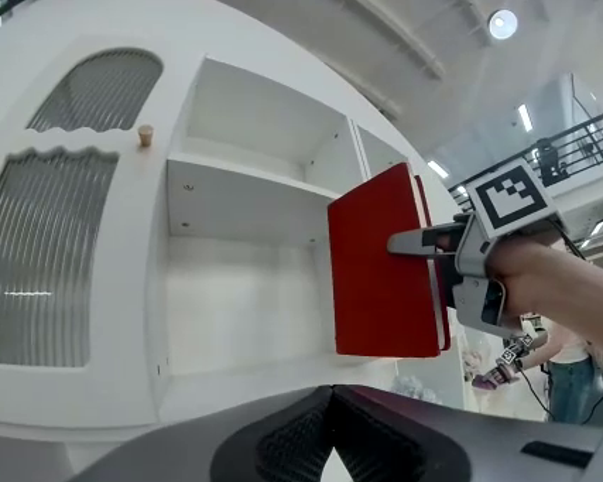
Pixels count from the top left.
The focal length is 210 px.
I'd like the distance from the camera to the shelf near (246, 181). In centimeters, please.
Approximately 34.5 centimeters.
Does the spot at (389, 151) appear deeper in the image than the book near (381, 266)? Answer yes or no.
Yes.
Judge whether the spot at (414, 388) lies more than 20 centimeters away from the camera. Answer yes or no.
Yes.
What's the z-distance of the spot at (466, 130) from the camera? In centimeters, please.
Approximately 370.8 centimeters.
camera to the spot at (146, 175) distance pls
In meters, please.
Approximately 0.241 meters.
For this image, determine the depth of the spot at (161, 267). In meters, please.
Approximately 0.325 meters.
